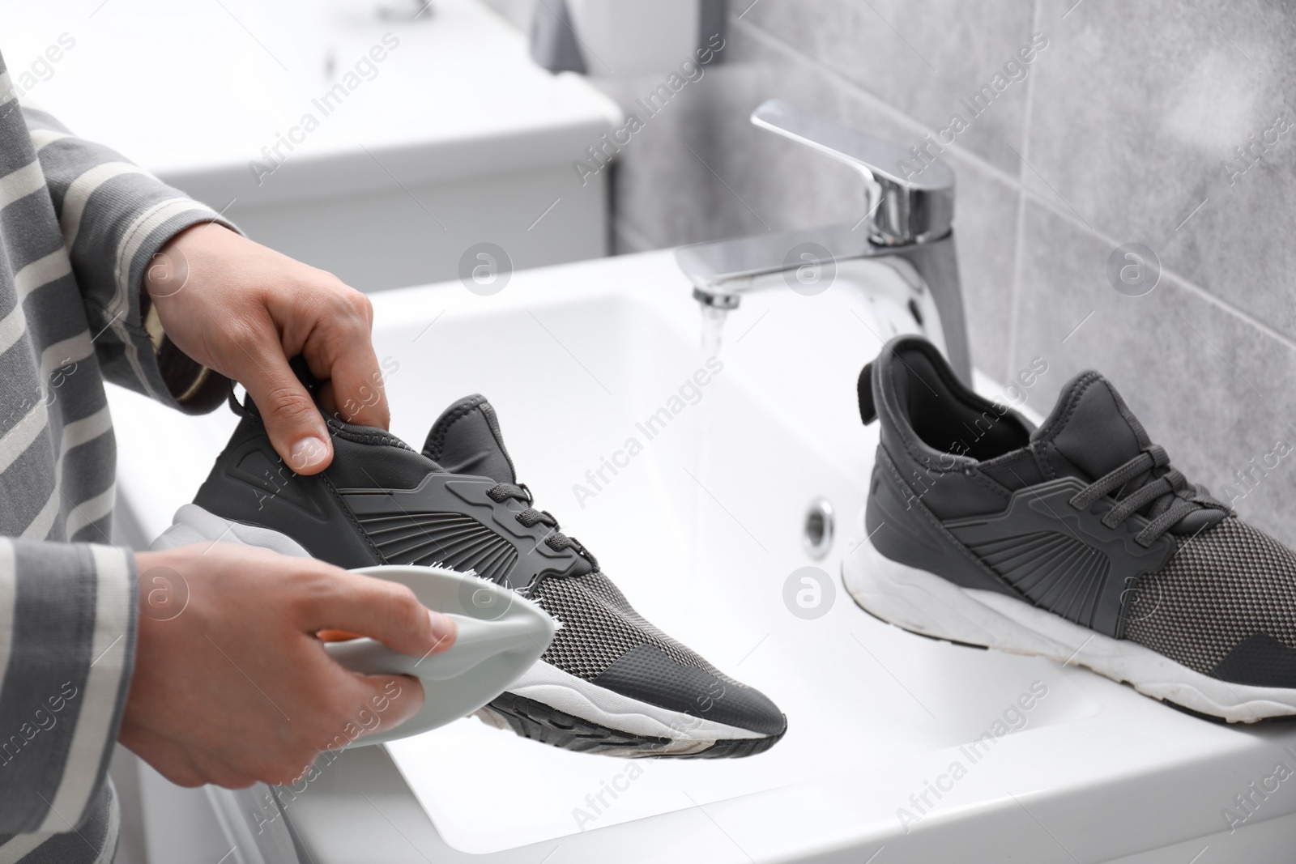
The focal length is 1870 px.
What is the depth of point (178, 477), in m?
0.957
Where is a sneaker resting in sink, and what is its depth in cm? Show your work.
Position in the image: (509, 551)
Opposite edges: (244, 416), (768, 747)
Span in the image = sqrt((768 - 244)^2 + (747 - 416)^2) = 620 px
Actual span: about 25.9 cm
Distance = focal length * actual span / span in the image = 1870 * 25.9 / 620 = 78.1 cm
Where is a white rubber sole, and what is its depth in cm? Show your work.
Position in the image: (525, 686)
Opposite edges: (178, 520), (764, 738)
Span in the image = sqrt((764 - 178)^2 + (738 - 520)^2) = 625 px
Actual span: about 25.1 cm
Distance = focal length * actual span / span in the image = 1870 * 25.1 / 625 = 75.1 cm
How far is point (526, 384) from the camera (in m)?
1.162
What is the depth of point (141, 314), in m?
0.847
